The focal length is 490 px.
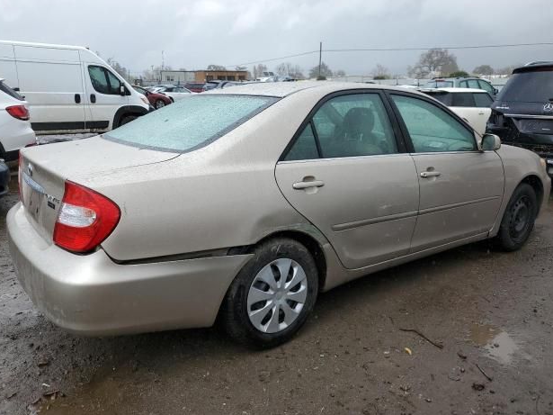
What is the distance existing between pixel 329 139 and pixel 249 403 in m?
1.60

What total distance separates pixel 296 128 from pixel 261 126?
0.24 metres

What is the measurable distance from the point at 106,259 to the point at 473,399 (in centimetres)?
191

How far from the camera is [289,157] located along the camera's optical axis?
2.82 meters

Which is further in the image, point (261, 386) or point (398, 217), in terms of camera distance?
point (398, 217)

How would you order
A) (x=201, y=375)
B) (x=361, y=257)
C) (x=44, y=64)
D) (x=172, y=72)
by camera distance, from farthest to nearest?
(x=172, y=72) → (x=44, y=64) → (x=361, y=257) → (x=201, y=375)

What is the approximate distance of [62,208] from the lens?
2347 mm

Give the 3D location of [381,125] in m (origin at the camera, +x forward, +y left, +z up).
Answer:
(3.41, -0.73, 0.57)

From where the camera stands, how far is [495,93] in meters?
19.1

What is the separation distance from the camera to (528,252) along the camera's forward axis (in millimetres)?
4579

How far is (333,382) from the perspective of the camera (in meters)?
2.58

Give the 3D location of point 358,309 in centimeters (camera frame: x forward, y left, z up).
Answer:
(341, -57, -71)

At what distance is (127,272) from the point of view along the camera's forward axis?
2.26 m

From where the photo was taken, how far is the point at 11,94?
6910mm

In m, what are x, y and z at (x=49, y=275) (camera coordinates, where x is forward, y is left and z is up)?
(2.28, 1.05, -0.31)

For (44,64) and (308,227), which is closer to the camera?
(308,227)

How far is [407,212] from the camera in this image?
3.35 metres

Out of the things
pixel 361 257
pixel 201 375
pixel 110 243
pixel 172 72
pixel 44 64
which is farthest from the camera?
pixel 172 72

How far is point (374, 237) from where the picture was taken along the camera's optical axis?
3214mm

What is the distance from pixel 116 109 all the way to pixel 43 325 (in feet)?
28.2

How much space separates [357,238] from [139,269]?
142cm

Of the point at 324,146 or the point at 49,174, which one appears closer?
the point at 49,174

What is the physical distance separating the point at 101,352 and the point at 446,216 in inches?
101
